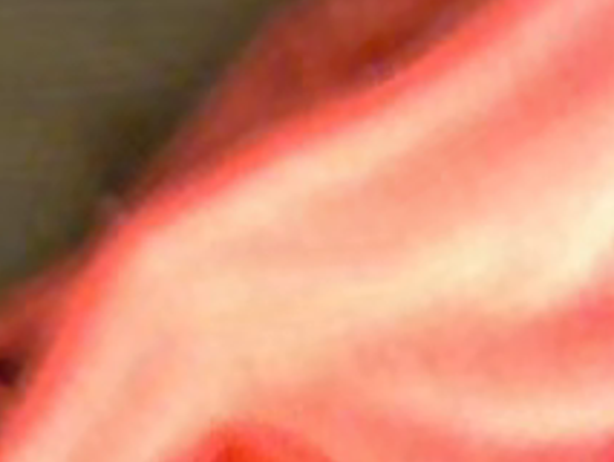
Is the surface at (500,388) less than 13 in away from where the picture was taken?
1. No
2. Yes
2
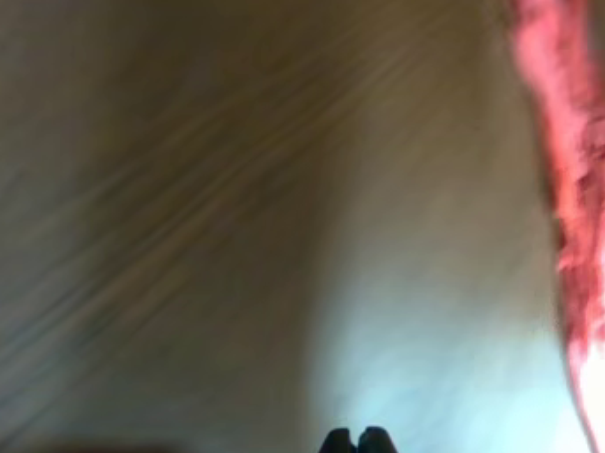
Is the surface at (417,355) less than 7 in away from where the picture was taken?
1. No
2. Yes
1
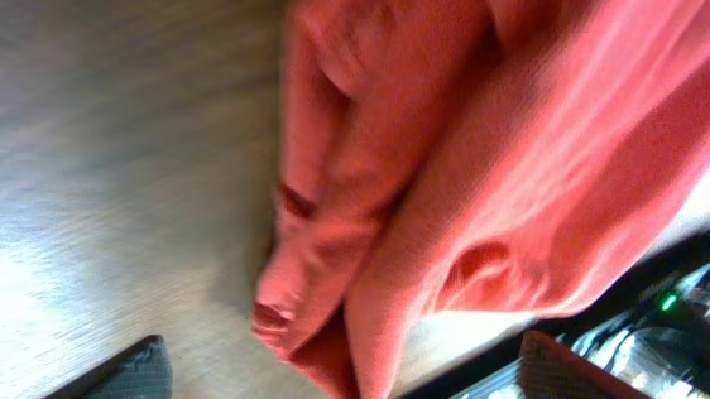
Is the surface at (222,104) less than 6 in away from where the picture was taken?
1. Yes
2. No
1
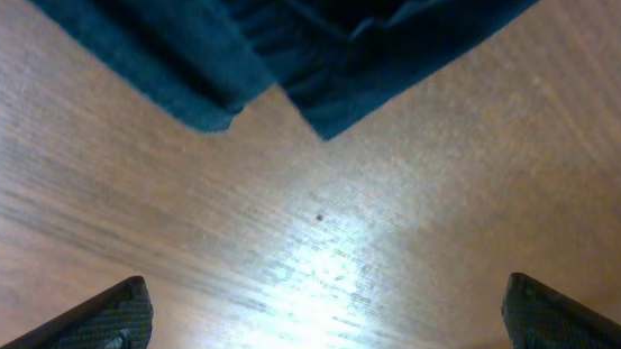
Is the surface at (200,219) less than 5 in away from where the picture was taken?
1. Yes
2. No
2
